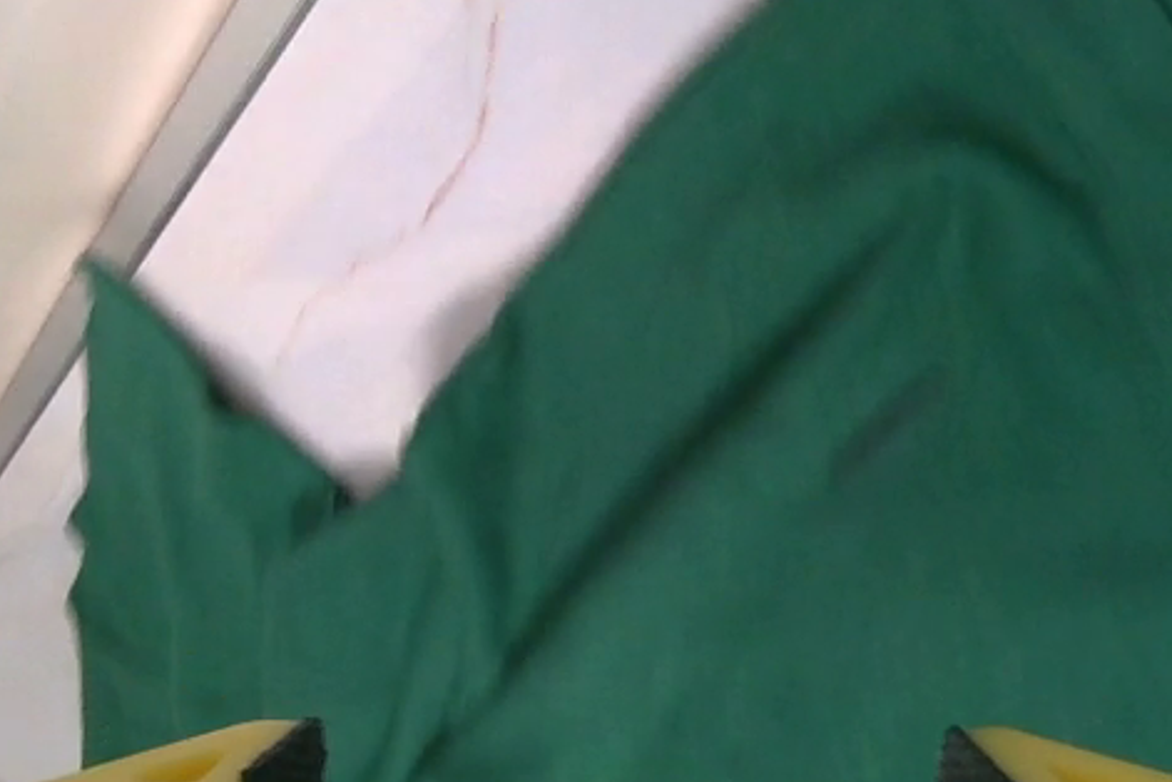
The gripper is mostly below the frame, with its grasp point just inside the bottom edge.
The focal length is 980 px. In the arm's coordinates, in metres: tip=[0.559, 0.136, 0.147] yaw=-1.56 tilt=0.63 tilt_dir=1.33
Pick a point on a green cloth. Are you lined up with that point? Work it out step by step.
Green cloth: at (919, 402)
Going straight down, the gripper lands at: (1001, 432)
Offset right in the image ≈ -0.017 m
Offset up in the image ≈ 0.003 m
Image right, in the arm's axes = (cos(yaw), sin(yaw)) = (cos(-1.56), sin(-1.56)) = (0.011, -1.000)
Image up, in the arm's axes = (-sin(yaw), cos(yaw)) = (1.000, 0.011)
Move = offset right * image right + offset up * image up = -0.017 * (0.011, -1.000) + 0.003 * (1.000, 0.011) = (0.003, 0.017) m
Goal = tip + move = (0.559, 0.136) + (0.003, 0.017) = (0.562, 0.153) m
Length of the move = sqrt(0.003^2 + 0.017^2) = 0.017 m
Lined up (within 0.02 m)? 0.017 < 0.02, so yes
